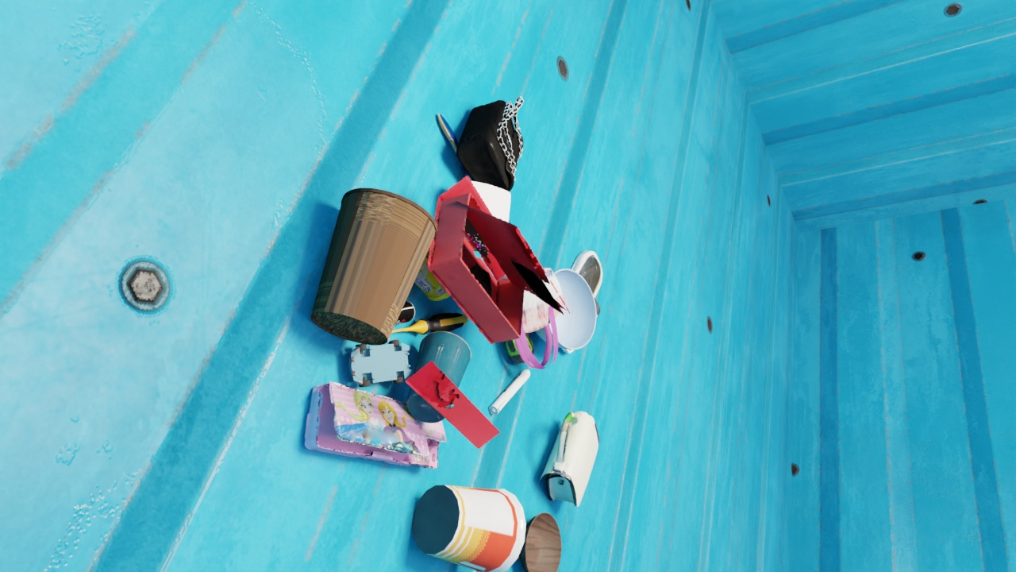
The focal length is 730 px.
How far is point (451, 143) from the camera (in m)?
1.217
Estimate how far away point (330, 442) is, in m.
0.936
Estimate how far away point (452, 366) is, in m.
0.995
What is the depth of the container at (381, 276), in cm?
94.2
